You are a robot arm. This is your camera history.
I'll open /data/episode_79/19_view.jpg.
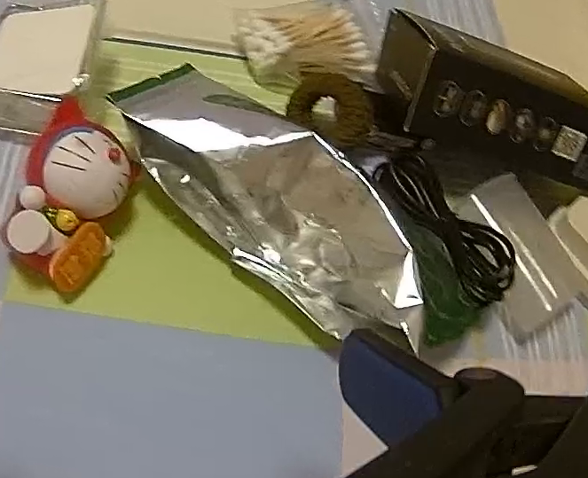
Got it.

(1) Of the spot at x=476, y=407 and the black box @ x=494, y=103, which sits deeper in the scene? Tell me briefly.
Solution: The black box @ x=494, y=103 sits farther back.
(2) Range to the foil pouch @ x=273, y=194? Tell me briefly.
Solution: That's 29 centimetres.
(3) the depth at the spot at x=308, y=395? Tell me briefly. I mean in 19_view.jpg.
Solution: Roughly 28 centimetres.
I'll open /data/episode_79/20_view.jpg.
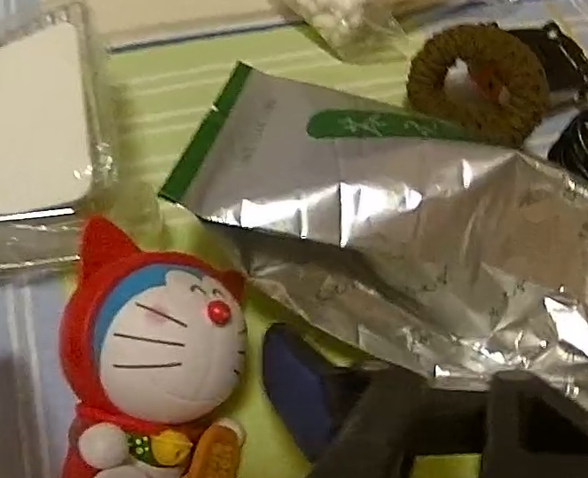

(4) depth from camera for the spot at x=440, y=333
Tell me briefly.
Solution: The camera is 18 centimetres from the spot at x=440, y=333.
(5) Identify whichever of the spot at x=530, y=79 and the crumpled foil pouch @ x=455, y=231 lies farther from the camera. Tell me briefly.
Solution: I'd go with the spot at x=530, y=79.
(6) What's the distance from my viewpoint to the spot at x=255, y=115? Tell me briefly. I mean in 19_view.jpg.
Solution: It's 29 centimetres away.
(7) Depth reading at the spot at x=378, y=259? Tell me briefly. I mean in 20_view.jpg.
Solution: Somewhere near 17 centimetres.
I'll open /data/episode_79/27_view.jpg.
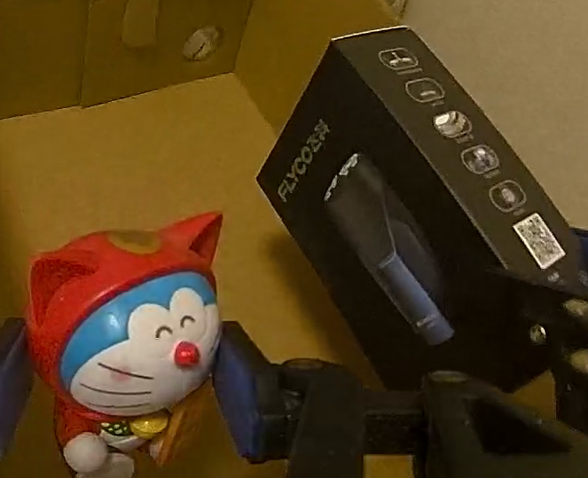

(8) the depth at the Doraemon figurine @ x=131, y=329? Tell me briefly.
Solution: Close to 13 centimetres.
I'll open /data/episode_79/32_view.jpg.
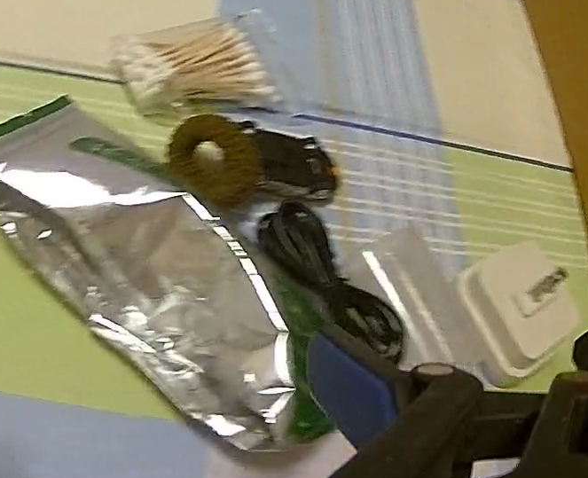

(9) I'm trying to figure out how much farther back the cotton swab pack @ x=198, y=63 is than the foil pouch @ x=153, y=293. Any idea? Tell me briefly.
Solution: 8 centimetres farther.
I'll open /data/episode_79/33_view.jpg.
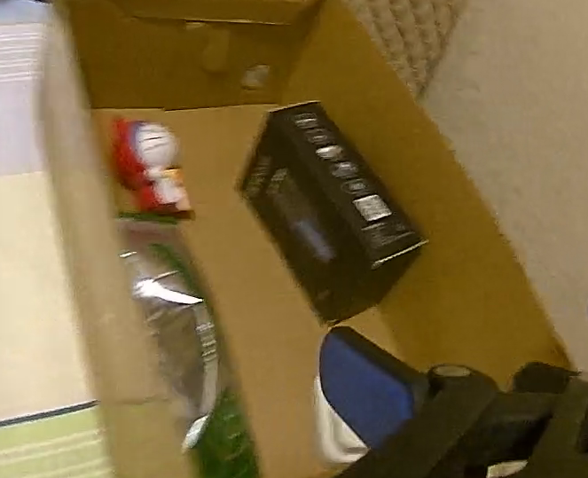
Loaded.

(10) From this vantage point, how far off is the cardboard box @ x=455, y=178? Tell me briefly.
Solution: Maybe 39 centimetres.
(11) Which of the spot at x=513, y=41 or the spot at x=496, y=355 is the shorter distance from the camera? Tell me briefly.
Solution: The spot at x=496, y=355, I think.
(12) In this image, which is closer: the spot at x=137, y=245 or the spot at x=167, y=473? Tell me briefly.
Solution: The spot at x=167, y=473, I think.
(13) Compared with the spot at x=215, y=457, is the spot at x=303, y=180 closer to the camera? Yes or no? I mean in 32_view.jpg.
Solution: no
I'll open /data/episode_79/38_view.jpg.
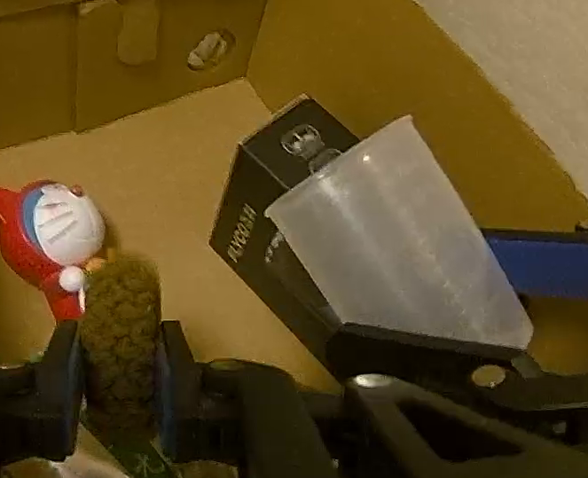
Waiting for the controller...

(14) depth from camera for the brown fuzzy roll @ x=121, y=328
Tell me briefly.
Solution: Around 13 centimetres.
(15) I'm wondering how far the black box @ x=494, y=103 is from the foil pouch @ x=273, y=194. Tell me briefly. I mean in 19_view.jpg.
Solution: roughly 12 centimetres
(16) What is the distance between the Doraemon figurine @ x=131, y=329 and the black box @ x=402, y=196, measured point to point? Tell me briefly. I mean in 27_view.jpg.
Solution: Approximately 11 centimetres.
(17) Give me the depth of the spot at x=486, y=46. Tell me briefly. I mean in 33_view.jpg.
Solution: Estimated at 89 centimetres.
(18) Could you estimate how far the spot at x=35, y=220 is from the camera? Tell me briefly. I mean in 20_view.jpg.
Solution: Somewhere near 16 centimetres.
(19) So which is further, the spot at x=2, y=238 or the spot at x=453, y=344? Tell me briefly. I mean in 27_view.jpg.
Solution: Looks like the spot at x=2, y=238.
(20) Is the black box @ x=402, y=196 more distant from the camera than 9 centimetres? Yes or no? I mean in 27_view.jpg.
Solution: yes
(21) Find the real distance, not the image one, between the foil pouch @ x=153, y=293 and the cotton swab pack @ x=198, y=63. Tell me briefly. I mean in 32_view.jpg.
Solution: I'd say 14 centimetres.
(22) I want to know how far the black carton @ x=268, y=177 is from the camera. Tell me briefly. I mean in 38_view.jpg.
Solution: 25 centimetres, roughly.
